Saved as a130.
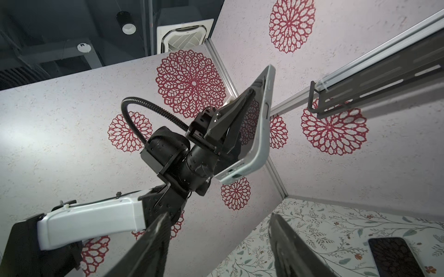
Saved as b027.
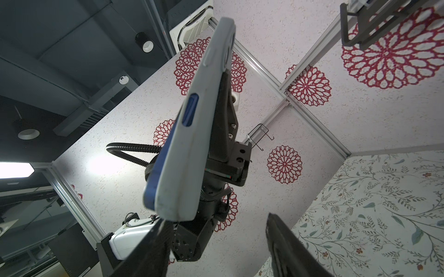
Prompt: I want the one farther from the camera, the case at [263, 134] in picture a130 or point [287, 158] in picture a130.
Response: point [287, 158] in picture a130

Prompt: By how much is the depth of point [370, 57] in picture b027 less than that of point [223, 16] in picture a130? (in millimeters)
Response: 320 millimeters

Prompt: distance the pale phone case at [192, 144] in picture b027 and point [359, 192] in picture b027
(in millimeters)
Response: 663 millimeters

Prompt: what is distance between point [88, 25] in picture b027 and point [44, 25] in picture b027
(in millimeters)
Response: 474 millimeters

